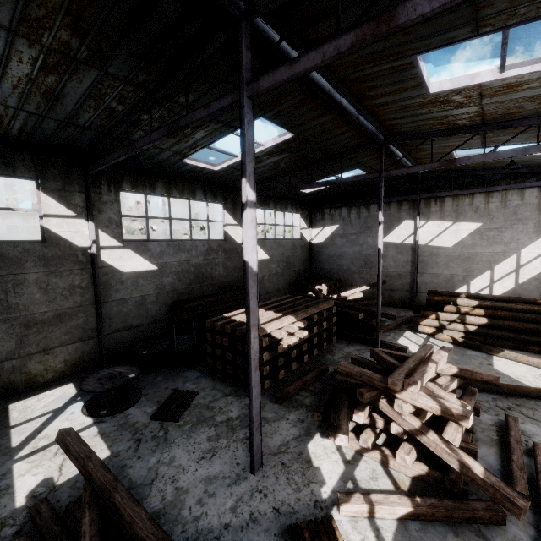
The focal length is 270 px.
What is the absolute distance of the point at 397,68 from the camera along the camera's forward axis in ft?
20.3

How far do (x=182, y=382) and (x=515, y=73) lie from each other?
40.2 ft

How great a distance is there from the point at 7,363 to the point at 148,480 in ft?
21.7

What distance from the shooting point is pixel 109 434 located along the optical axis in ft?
22.1

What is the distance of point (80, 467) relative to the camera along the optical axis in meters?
4.76

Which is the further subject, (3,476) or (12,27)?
(3,476)

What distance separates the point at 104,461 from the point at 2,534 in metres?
1.67

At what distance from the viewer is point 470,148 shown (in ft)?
37.6

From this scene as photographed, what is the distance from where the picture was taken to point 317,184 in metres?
12.8

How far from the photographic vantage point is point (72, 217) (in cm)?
955

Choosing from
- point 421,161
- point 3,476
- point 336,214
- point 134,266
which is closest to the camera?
point 3,476

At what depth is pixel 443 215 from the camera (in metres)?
16.5

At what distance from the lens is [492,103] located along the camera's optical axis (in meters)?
7.52

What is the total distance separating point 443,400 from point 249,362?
3724 mm

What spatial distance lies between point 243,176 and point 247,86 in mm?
1533

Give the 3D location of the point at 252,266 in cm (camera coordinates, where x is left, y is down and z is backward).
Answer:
(34, -7, -512)

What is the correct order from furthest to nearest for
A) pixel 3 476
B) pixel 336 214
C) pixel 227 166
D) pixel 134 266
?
pixel 336 214, pixel 227 166, pixel 134 266, pixel 3 476

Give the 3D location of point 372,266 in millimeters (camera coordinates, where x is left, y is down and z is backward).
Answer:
(-7308, -273, -19406)

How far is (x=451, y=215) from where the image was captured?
16.2 metres

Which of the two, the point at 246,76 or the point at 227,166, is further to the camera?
the point at 227,166

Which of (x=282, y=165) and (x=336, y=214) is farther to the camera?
(x=336, y=214)

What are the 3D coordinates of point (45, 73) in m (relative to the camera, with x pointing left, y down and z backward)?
(4.78, -4.17, -5.73)

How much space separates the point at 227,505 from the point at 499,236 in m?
17.8
